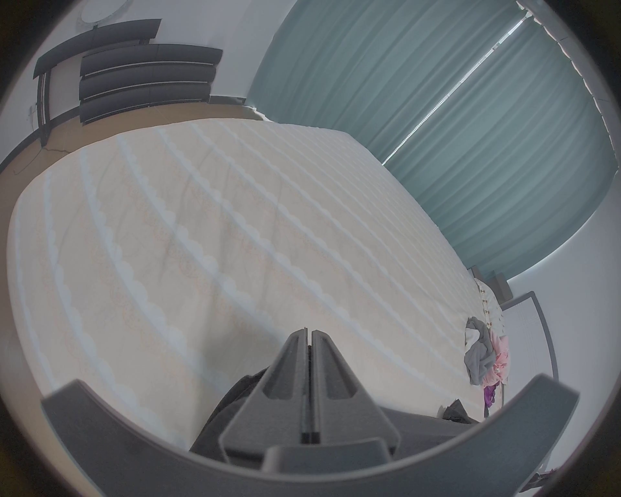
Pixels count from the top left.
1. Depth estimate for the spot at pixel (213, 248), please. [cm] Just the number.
18.3
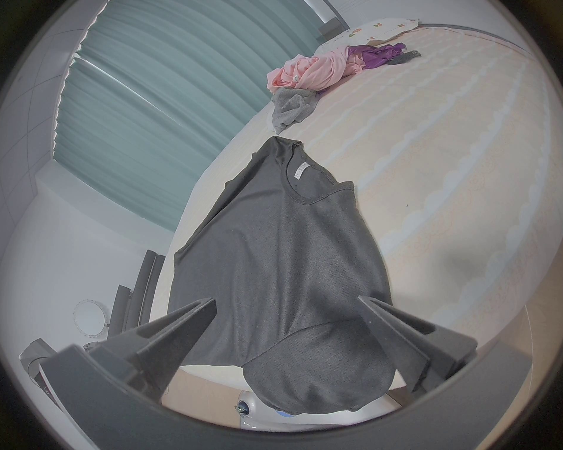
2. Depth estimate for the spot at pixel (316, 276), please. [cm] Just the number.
14.4
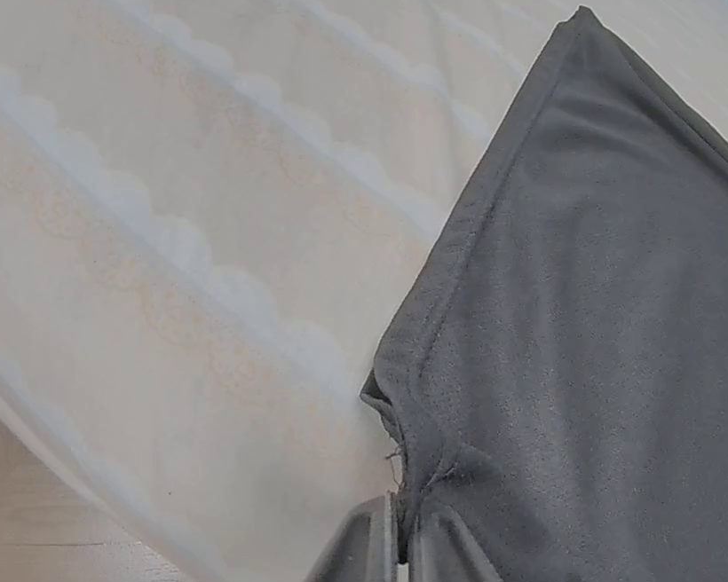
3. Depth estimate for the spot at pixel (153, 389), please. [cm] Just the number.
13.5
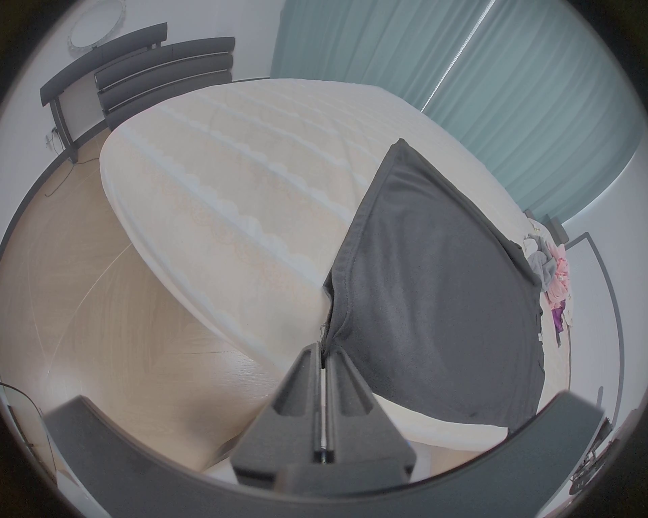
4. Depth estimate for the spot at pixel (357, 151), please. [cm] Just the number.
25.4
